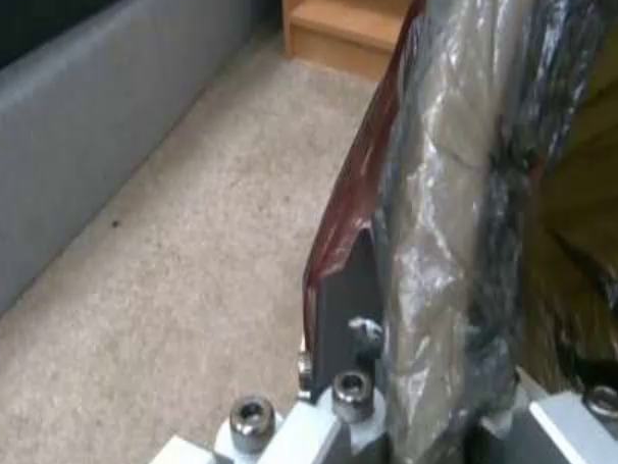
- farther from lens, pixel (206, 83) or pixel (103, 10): Pixel (206, 83)
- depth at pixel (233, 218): 70.2cm
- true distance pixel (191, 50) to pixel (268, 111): 14.4cm
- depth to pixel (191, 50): 82.0cm
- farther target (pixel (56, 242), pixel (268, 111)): Pixel (268, 111)
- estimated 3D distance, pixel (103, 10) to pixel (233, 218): 25.3cm
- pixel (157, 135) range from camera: 79.3cm
